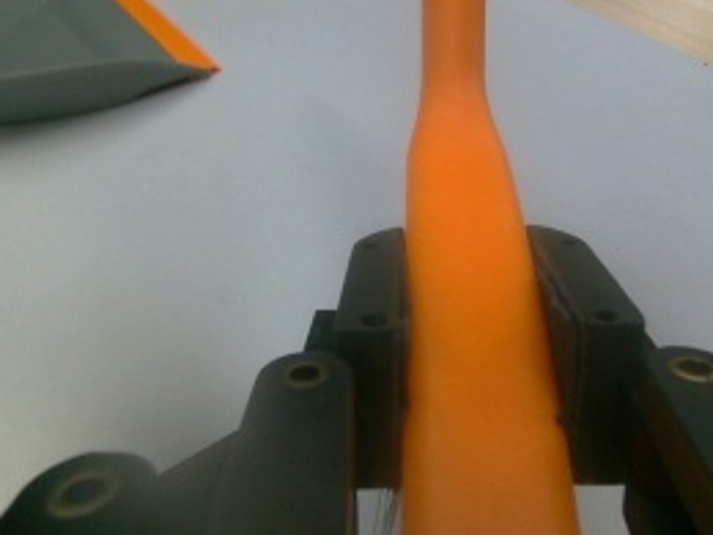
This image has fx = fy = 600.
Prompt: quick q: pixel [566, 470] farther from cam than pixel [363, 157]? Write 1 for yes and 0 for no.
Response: 0

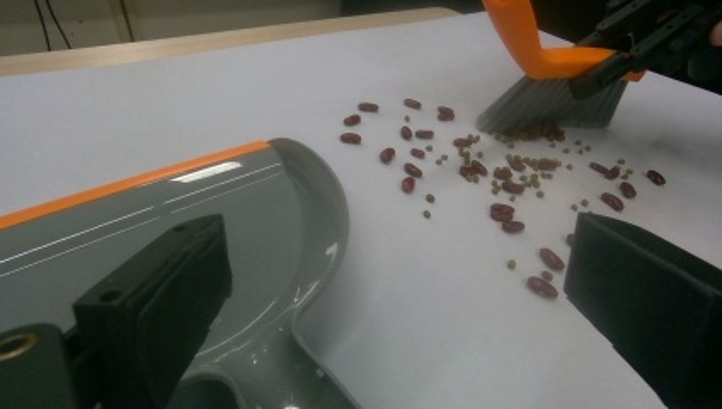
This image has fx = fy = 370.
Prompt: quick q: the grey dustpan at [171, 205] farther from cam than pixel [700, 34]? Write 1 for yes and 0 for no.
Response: 0

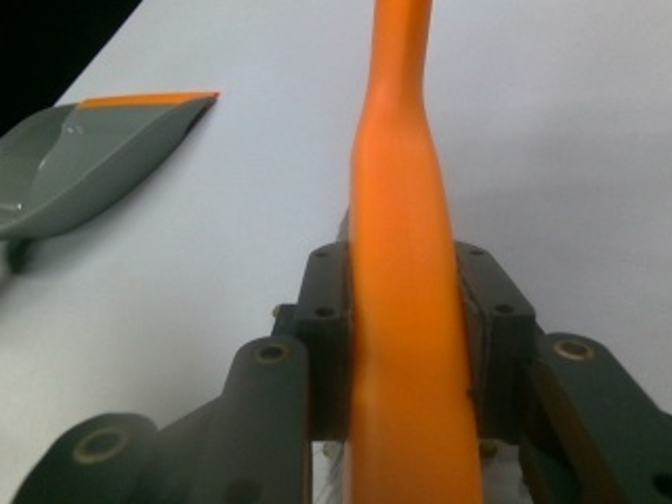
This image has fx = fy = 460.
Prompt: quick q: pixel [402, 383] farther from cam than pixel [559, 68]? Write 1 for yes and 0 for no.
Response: 0

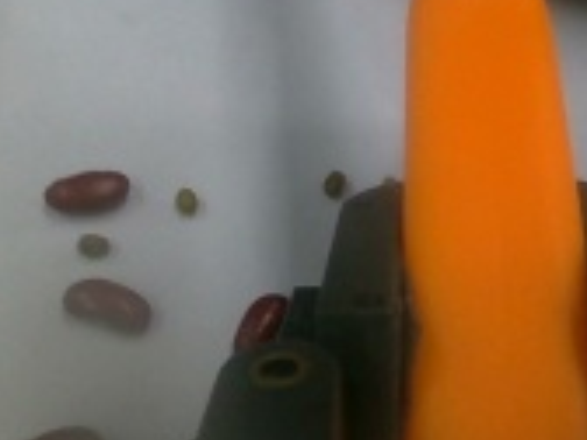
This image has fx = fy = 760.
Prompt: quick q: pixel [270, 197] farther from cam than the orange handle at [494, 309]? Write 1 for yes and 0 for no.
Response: 1

